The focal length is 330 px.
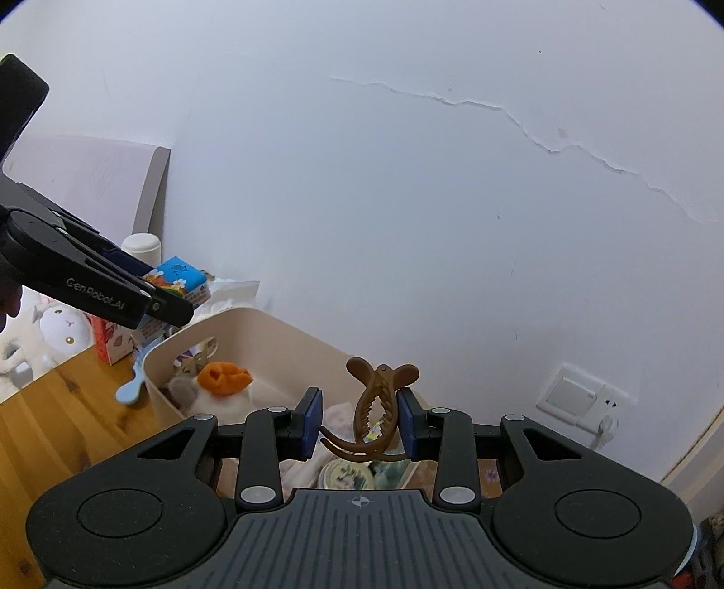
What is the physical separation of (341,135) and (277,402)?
15.44 inches

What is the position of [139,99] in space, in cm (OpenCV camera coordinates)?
(-49.3, -49.1, 52.0)

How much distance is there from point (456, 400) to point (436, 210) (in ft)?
0.974

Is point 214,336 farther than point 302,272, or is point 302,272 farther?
point 302,272

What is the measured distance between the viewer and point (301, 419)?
102 millimetres

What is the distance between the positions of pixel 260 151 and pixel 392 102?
8.85 inches

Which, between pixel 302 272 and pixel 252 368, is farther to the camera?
pixel 302 272

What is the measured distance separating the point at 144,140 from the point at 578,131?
796 millimetres

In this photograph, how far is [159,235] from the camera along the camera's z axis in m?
0.631

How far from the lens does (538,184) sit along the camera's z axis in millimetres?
365

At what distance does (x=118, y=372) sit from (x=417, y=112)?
568mm

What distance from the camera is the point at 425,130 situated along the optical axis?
1.281ft

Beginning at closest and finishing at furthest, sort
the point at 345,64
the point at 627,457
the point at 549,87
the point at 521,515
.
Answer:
the point at 521,515 < the point at 549,87 < the point at 345,64 < the point at 627,457

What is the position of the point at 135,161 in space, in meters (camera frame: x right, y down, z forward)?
(-0.452, -0.320, 0.524)

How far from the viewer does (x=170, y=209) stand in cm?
59.3

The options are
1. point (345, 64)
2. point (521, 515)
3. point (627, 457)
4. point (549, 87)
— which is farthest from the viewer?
point (627, 457)

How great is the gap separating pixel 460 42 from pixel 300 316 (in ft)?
1.628

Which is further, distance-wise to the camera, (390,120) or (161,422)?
(390,120)

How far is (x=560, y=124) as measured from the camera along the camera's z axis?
32.2cm

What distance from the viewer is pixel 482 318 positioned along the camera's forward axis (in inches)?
18.14

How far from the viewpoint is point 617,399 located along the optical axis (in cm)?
41.4

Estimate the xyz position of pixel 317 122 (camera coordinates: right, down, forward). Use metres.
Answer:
(-0.060, -0.286, 0.434)

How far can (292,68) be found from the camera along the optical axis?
408 millimetres
